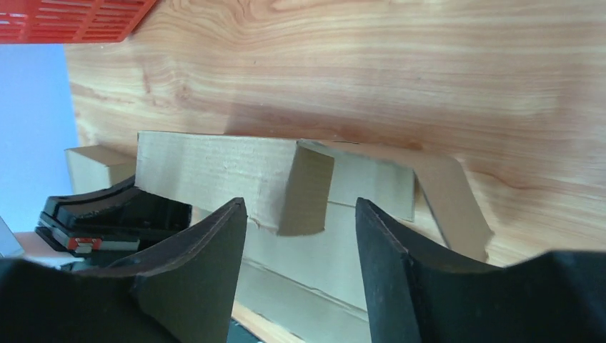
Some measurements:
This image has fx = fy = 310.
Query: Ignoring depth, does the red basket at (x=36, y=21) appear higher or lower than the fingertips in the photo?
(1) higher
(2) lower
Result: (1)
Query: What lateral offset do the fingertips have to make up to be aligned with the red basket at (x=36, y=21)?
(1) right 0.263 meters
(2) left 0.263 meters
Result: (2)
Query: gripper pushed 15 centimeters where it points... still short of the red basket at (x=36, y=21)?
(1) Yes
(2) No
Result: (1)
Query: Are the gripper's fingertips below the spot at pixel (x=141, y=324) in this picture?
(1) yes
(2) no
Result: (2)
